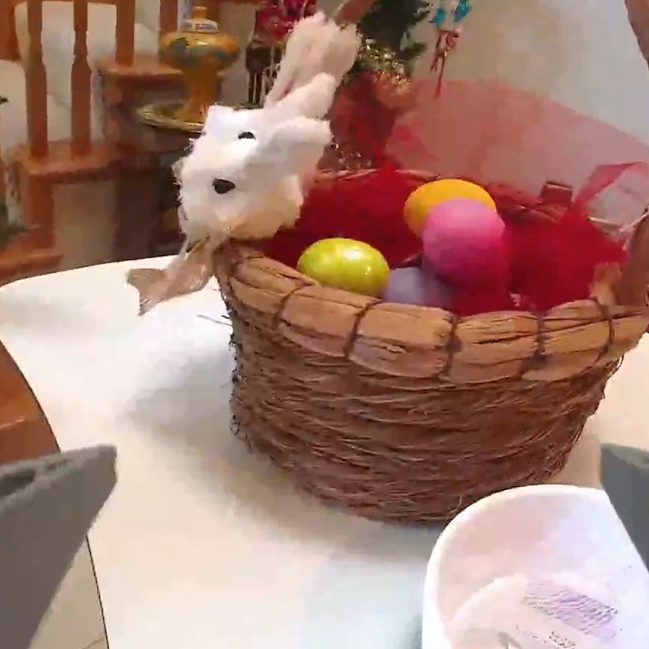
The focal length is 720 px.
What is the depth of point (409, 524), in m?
0.359
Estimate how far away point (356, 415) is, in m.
0.326
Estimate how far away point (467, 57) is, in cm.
165.5
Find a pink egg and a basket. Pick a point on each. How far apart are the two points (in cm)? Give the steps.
Pink egg: pixel (467, 245), depth ~ 33.7 cm
Basket: pixel (395, 409), depth ~ 31.9 cm
Gap in the image plane ~ 8.1 cm
Depth gap = 33.7 - 31.9 = 1.8 cm
Total distance = sqrt(gap in the image plane**2 + depth gap**2) = sqrt(8.1**2 + 1.8**2) = 8.3 cm
